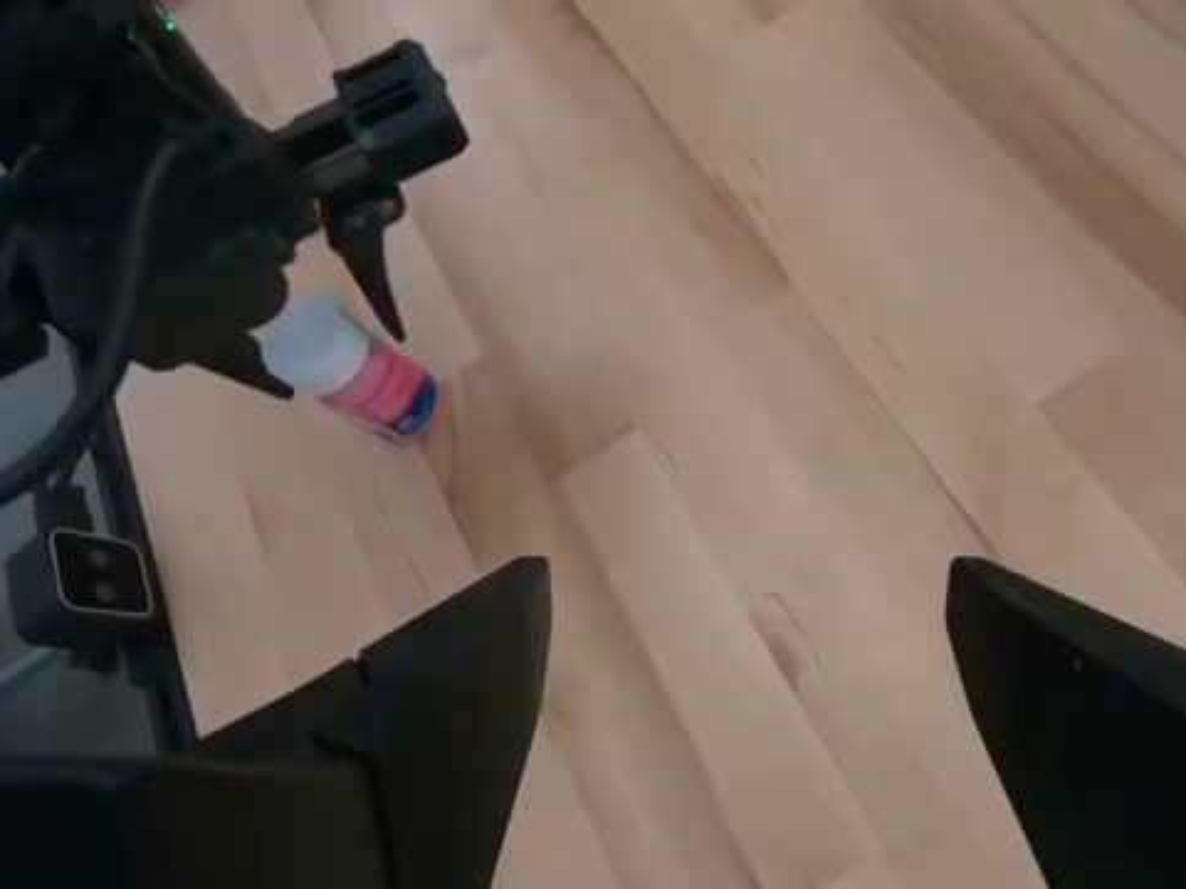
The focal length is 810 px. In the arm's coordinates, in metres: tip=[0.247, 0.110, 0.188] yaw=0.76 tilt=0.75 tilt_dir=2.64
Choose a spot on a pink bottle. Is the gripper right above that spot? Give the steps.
Pink bottle: at (339, 366)
Spot straight below the gripper: (866, 688)
Error right in the image ≈ -0.192 m
Error up in the image ≈ 0.122 m
Image right, in the arm's axes = (cos(yaw), sin(yaw)) = (cos(0.76), sin(0.76)) = (0.725, 0.689)
Image up, in the arm's axes = (-sin(yaw), cos(yaw)) = (-0.689, 0.725)
Move = error right × image right + error up × image up = -0.192 × (0.725, 0.689) + 0.122 × (-0.689, 0.725) = (-0.223, -0.044) m
New position = tip + move = (0.247, 0.110) + (-0.223, -0.044) = (0.024, 0.066) m
Length of the move = √((-0.223)² + (-0.044)²) = 0.227 m
Lined up (within 0.02 m)? 0.227 ≥ 0.02, so no
